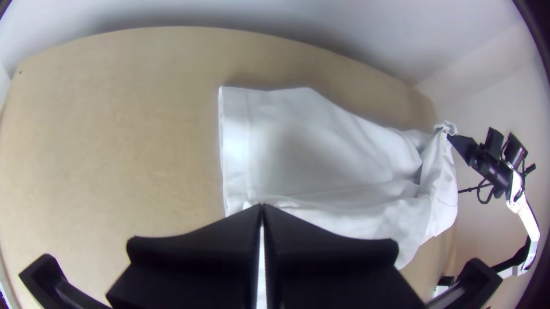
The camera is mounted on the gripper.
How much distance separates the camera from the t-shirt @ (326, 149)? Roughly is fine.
20 cm
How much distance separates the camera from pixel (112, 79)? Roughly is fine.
16 cm
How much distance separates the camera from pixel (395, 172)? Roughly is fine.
27 cm
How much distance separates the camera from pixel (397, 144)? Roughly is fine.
28 cm
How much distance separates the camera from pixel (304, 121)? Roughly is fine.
19 cm
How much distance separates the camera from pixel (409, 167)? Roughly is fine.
28 cm
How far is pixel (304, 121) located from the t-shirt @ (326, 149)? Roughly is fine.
4 cm
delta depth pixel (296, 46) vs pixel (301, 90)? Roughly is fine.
7 cm
